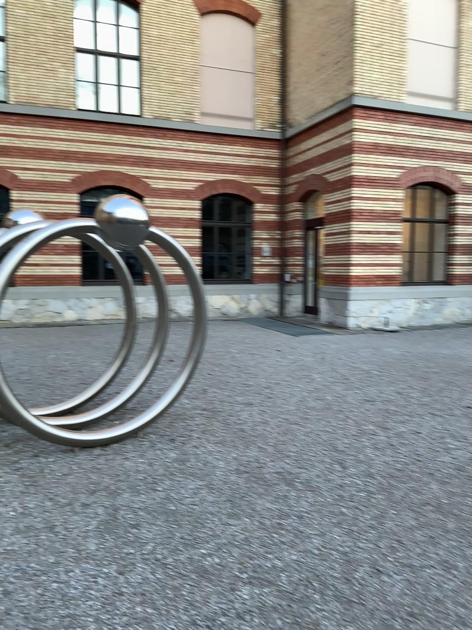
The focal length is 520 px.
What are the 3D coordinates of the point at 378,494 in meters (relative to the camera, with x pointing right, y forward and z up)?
(1.00, 3.64, -1.30)

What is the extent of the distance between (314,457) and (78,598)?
7.41ft

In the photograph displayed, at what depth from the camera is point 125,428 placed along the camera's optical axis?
15.7 feet

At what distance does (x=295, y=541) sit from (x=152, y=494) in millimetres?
1083

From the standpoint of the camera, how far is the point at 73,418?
15.9 ft

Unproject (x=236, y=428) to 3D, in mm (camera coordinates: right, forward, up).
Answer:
(9, 4930, -1131)

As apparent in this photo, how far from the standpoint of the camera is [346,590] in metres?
2.60

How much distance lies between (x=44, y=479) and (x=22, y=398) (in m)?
1.36

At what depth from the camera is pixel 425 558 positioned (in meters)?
2.88

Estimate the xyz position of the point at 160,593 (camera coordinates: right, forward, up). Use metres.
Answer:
(-0.37, 2.56, -1.39)

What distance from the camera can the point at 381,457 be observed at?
4277 millimetres

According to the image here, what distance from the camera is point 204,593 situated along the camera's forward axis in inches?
101

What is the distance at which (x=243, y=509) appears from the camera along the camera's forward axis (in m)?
3.41

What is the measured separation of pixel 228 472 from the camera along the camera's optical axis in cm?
398

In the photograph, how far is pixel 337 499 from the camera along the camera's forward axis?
11.7ft
